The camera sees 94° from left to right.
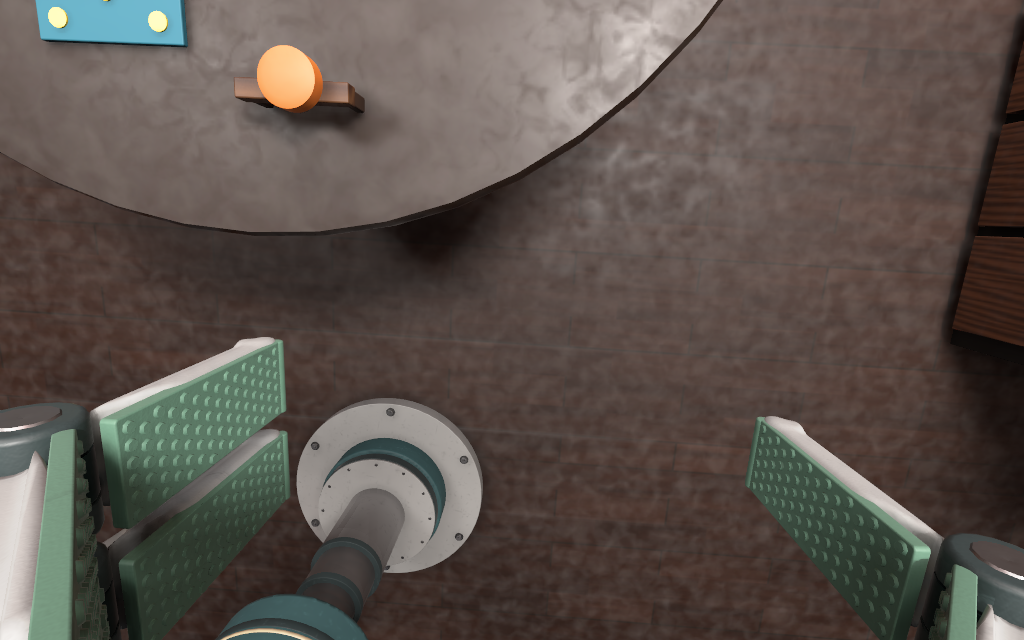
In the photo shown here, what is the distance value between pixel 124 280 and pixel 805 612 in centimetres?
229.6

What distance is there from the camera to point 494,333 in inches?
54.04

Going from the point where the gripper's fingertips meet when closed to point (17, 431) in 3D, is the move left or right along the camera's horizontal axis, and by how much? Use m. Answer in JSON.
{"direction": "left", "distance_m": 0.096}

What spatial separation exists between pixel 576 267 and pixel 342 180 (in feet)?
2.832

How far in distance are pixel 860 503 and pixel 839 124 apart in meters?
1.445

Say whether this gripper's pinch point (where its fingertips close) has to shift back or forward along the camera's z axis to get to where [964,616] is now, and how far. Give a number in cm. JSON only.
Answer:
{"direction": "back", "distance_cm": 8.8}

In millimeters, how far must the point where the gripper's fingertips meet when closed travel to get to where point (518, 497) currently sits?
1397

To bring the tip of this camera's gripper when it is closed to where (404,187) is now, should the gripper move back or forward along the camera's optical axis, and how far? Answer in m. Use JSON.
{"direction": "forward", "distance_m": 0.374}

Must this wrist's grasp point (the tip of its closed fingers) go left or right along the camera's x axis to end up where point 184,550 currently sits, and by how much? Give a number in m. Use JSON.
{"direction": "left", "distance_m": 0.086}

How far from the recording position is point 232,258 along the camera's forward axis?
1359 mm

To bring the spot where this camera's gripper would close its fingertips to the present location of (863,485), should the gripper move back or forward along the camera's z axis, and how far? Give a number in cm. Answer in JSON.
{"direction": "back", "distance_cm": 4.8}

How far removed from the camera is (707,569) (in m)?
1.497

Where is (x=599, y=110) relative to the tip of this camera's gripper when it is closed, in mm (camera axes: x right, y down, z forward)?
(93, -268, 349)

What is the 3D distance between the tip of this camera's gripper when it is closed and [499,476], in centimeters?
136.3

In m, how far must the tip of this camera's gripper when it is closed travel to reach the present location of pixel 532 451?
1.320

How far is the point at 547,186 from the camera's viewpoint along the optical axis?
4.216 feet

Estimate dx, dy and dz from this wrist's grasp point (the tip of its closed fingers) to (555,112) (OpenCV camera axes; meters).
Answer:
(0.046, -0.267, 0.351)

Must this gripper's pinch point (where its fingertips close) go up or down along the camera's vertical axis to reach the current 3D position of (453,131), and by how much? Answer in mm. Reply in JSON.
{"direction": "up", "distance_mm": 249}

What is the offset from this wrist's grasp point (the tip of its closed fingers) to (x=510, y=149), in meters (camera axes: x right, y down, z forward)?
(-0.003, -0.230, 0.361)

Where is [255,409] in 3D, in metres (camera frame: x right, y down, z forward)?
(-0.080, 0.028, 0.150)
